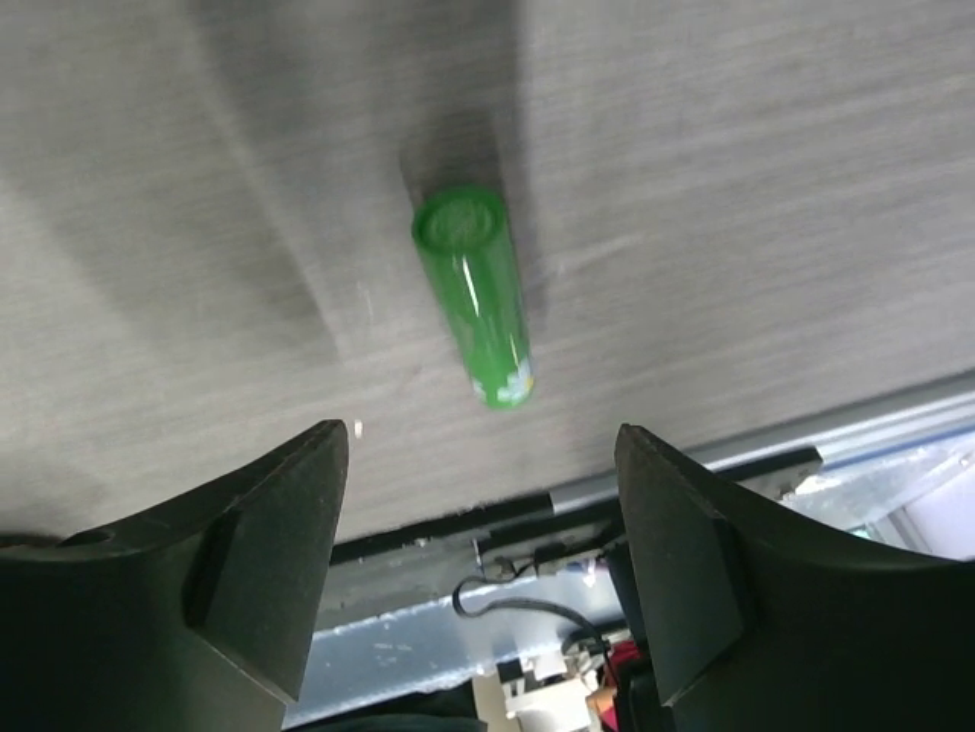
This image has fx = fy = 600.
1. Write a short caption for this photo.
Gripper above a green cylinder on a grey surface
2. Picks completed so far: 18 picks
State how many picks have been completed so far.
18 picks have been completed so far.
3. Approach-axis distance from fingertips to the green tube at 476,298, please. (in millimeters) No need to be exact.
11 mm.
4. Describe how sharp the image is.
Somewhat soft and blurry
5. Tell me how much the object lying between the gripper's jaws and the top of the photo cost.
I can't tell what it cost from a photo.
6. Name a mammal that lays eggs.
The platypus is a mammal that lays eggs.
